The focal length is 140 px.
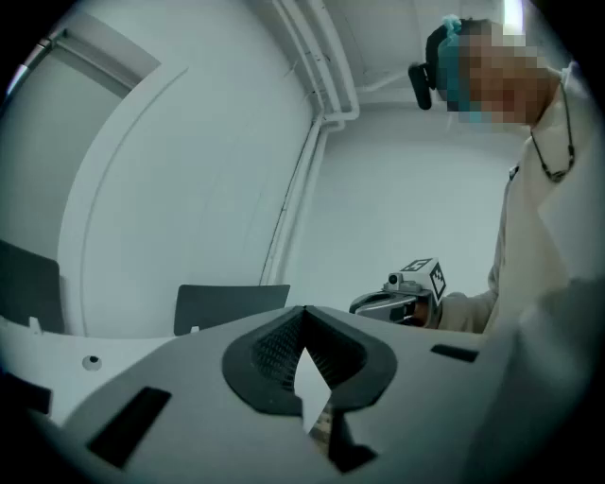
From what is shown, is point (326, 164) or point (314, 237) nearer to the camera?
point (314, 237)

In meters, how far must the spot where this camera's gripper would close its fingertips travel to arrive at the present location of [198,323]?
0.683

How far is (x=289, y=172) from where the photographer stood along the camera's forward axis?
1115mm

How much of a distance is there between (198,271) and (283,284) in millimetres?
630

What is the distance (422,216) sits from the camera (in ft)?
3.008

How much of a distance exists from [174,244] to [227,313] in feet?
1.363

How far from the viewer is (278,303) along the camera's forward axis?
1.008m

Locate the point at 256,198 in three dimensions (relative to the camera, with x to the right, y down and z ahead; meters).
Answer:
(-0.299, -0.248, 0.871)

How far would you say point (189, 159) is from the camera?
475 millimetres

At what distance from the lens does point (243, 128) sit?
0.672 meters

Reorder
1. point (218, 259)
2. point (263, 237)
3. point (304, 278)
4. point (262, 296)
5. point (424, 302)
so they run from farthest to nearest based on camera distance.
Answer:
point (304, 278), point (263, 237), point (262, 296), point (218, 259), point (424, 302)

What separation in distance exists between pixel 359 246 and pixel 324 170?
33.00 inches

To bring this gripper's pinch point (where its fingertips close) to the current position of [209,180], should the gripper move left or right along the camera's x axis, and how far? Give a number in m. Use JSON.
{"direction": "left", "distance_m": 0.457}

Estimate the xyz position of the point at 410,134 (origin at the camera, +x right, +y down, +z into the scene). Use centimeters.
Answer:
(115.5, -111.2, 112.0)

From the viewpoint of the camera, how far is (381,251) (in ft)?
3.186

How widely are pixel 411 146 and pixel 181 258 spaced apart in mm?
2008

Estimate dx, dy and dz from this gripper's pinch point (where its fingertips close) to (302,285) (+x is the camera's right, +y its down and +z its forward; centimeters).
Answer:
(-1.9, 33.6, 100.4)

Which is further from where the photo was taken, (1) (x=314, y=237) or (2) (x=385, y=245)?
(1) (x=314, y=237)

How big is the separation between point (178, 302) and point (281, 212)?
86.7cm

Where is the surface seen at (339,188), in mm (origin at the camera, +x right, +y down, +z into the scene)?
(331, -449, 1242)

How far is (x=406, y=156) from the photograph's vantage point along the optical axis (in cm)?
108.1

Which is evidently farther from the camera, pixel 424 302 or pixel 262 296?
pixel 262 296

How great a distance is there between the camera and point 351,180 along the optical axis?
122.4 cm

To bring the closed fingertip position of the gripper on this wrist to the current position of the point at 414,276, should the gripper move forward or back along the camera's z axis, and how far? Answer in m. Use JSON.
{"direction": "forward", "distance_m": 0.100}

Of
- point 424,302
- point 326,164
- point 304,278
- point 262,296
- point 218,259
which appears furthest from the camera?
point 326,164

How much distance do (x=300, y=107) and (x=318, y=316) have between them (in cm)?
162.6

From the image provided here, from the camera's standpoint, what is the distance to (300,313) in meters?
0.099
